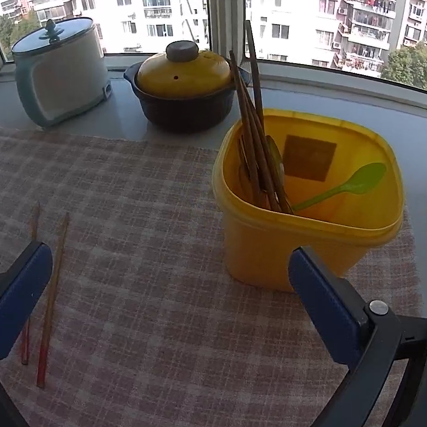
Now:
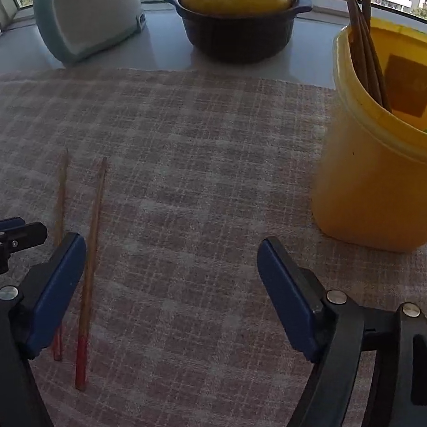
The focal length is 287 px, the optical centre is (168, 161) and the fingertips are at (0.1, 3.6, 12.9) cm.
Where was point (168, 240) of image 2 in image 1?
[111, 279]
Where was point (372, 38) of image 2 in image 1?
[265, 127]
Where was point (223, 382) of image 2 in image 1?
[148, 387]
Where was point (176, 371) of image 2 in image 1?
[112, 376]
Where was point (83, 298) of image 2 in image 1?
[46, 318]
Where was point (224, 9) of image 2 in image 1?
[169, 91]
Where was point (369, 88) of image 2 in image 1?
[258, 169]
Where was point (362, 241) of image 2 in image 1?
[266, 286]
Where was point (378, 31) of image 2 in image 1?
[273, 118]
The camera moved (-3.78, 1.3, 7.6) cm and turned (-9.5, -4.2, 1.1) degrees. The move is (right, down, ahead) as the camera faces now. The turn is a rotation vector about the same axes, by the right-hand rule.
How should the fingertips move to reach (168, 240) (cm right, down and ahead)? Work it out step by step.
Same point in image 1: (111, 279)
Lens distortion: too large to triangulate
Depth by eye ≈ 22.9 cm
Right of the camera ≈ 0.1 cm
Down from the camera ≈ 6.6 cm
Offset = (right, down, depth) - fingertips = (0.1, 6.6, 22.9) - (0.1, 3.6, 12.9) = (0.0, 3.0, 10.0) cm
If I closed now, would that point be between the fingertips? no
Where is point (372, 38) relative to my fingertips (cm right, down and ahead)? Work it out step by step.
Same point in image 1: (265, 127)
Lens distortion: too large to triangulate
Depth by eye ≈ 14.7 cm
Right of the camera ≈ 14.1 cm
Down from the camera ≈ -8.5 cm
Offset = (right, down, depth) - fingertips = (14.1, -8.5, 14.7) - (0.1, 3.6, 12.9) = (14.0, -12.1, 1.8) cm
If I closed now, would that point be between the fingertips? no
